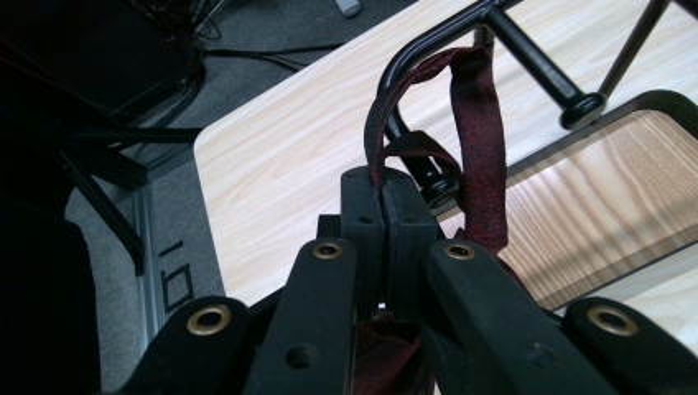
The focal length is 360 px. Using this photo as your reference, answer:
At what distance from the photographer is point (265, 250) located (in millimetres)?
336

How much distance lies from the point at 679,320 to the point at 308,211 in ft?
0.911

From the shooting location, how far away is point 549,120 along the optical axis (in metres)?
0.295

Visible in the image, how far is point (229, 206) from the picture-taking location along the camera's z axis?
37.0 centimetres

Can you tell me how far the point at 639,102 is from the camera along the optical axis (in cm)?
25.8

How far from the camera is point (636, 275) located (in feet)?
0.779

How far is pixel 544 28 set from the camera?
12.91 inches

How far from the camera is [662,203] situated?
240mm

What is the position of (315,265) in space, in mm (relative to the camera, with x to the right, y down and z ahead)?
(-7, 14, 72)

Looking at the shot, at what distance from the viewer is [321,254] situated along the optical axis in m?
0.077

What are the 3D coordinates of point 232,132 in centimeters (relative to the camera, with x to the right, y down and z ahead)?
(-13.3, -7.5, 40.7)

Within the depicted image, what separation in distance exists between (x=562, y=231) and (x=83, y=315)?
4.290 ft

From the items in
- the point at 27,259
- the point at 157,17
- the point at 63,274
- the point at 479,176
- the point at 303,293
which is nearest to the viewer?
the point at 303,293

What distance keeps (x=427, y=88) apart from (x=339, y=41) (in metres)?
0.995

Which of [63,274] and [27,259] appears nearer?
[27,259]

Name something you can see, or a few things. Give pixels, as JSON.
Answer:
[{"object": "dark red strap", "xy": [478, 140]}]

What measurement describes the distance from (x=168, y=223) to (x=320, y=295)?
1.291 m

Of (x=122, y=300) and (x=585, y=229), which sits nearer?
(x=585, y=229)
